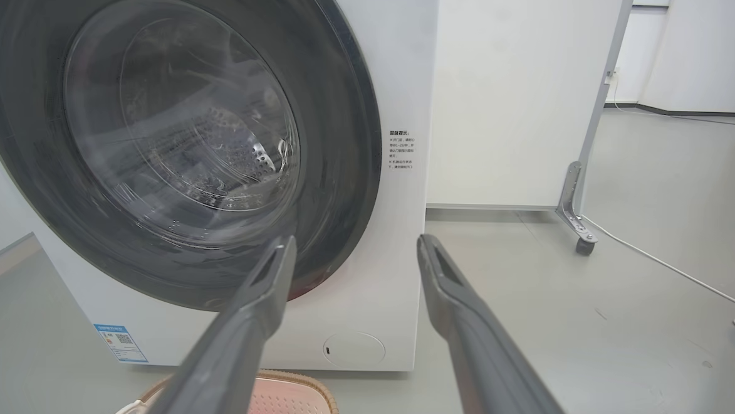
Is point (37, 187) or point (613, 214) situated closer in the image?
point (37, 187)

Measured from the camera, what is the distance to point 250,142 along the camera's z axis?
16.97 inches

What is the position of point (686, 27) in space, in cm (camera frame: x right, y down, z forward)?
(225.9, -127.5, 217.2)

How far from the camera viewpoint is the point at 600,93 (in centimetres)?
92.0

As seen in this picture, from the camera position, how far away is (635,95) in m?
2.589

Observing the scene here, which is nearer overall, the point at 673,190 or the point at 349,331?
the point at 349,331

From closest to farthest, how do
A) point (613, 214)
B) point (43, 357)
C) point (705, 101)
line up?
point (43, 357) → point (613, 214) → point (705, 101)

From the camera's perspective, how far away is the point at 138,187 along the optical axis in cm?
45.5

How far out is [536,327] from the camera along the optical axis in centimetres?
69.8

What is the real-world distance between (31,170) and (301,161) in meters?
0.359

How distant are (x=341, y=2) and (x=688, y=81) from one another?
10.207 ft

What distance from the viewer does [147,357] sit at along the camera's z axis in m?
0.575

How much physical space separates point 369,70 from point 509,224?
0.994m

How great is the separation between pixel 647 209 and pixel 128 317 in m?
1.691

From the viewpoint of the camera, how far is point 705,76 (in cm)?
210.9

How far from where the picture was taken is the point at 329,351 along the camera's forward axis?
549mm

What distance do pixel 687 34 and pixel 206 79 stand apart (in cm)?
322.8

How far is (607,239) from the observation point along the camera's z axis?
1025 mm

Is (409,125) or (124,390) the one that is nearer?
(409,125)

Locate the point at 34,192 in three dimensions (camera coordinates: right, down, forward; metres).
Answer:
(-0.451, -0.021, 0.402)

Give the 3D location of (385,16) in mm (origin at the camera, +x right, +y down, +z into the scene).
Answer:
(18, -192, 330)

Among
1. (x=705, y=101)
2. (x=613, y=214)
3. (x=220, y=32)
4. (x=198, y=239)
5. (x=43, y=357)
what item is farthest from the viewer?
(x=705, y=101)

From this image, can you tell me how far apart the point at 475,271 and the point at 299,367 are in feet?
1.882
